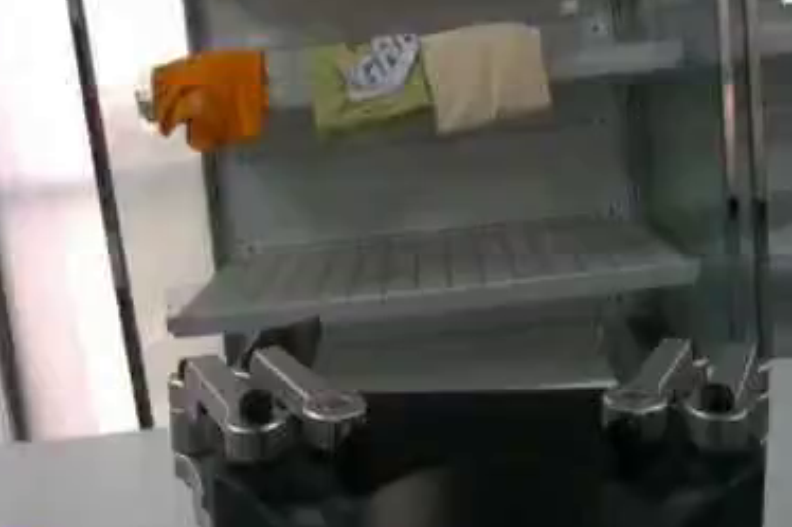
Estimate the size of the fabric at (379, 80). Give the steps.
Physical span ≈ 18.1 cm
Endpoints: (312, 92), (423, 73)
Apparent span = sqrt((423 - 312)^2 + (92 - 73)^2) = 113 px
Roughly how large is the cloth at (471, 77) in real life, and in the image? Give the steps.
Physical span ≈ 18.5 cm
Endpoints: (430, 86), (542, 63)
Apparent span = sqrt((542 - 430)^2 + (86 - 63)^2) = 114 px
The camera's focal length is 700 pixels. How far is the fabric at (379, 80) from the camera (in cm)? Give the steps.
Distance from the camera = focal length * physical span / apparent span = 700 * 18.1 / 113 = 112.1 cm
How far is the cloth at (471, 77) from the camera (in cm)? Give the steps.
Distance from the camera = focal length * physical span / apparent span = 700 * 18.5 / 114 = 113.6 cm
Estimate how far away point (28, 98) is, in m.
1.754
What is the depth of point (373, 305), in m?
1.160
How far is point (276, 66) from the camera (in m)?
1.192
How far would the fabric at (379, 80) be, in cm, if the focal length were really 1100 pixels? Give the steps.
Distance from the camera = focal length * physical span / apparent span = 1100 * 18.1 / 113 = 176.2 cm
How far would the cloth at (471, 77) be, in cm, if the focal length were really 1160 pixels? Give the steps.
Distance from the camera = focal length * physical span / apparent span = 1160 * 18.5 / 114 = 188.2 cm
